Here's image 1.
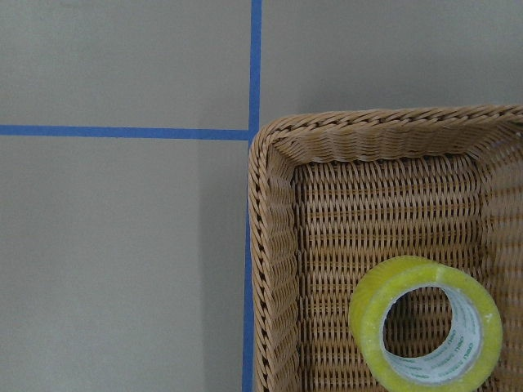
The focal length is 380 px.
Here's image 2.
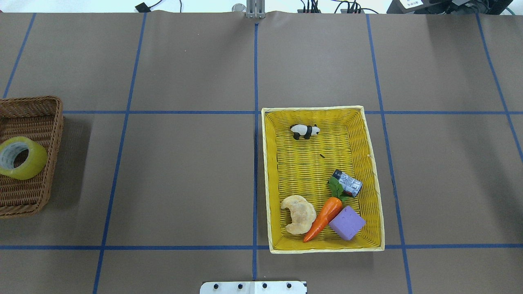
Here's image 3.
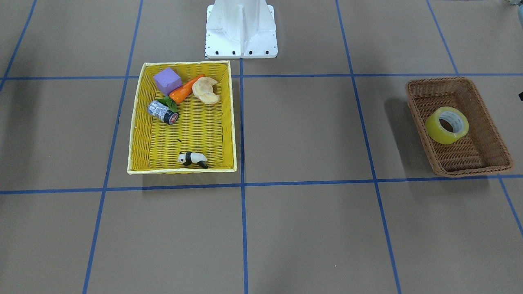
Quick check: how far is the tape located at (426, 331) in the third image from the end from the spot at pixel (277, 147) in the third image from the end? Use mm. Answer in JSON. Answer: {"estimate_mm": 216}
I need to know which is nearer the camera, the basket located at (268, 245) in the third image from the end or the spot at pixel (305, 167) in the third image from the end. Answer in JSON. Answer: {"estimate": "basket located at (268, 245) in the third image from the end"}
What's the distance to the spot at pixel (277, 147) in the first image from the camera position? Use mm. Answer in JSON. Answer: {"estimate_mm": 309}
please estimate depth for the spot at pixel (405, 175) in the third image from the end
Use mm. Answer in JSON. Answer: {"estimate_mm": 344}
